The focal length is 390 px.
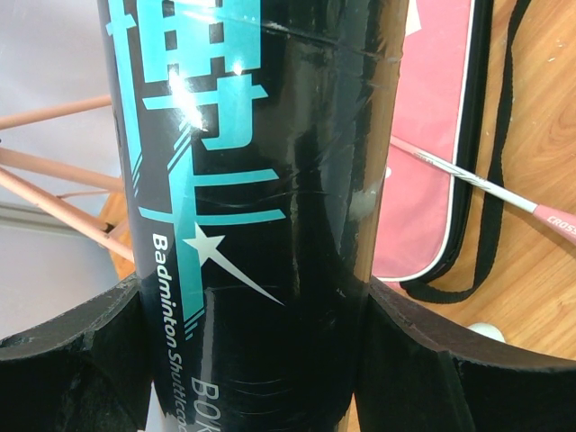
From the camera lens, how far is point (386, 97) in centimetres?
7.7

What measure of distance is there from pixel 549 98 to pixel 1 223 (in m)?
0.761

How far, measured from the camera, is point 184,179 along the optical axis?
7.0 centimetres

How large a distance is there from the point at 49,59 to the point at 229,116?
0.644m

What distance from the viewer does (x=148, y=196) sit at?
0.246ft

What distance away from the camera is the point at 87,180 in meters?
0.471

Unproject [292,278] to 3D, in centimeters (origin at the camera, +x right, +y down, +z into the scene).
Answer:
(0.1, 1.3, 7.8)

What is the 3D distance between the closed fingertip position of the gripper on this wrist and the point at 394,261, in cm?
20.8

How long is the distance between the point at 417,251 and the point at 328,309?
0.252m

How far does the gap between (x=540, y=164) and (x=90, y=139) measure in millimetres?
660

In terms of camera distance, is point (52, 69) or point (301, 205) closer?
point (301, 205)

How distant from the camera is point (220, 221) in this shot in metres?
0.072

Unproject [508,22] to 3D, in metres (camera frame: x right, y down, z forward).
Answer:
(0.175, -0.155, 0.322)

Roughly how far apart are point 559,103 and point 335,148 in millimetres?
296

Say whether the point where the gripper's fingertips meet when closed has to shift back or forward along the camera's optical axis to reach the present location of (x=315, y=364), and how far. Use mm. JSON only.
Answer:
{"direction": "back", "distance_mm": 59}

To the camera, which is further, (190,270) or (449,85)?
(449,85)

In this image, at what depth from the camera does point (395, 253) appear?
331 mm

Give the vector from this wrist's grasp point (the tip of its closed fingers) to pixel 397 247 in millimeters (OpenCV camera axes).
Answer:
(103, 8, 183)

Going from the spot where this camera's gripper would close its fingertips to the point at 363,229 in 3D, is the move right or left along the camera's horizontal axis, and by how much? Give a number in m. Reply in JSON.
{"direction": "right", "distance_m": 0.029}

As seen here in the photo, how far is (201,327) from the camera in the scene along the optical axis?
0.082 m

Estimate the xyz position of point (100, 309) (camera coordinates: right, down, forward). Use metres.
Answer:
(-0.045, 0.022, 0.089)

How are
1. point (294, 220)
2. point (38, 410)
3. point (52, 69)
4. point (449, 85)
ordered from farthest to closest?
point (52, 69)
point (449, 85)
point (294, 220)
point (38, 410)

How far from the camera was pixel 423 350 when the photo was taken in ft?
0.246

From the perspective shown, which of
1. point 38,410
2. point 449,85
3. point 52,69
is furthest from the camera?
point 52,69

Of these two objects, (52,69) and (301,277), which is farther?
(52,69)

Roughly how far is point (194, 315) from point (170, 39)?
0.175ft

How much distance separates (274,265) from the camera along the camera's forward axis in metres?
0.076
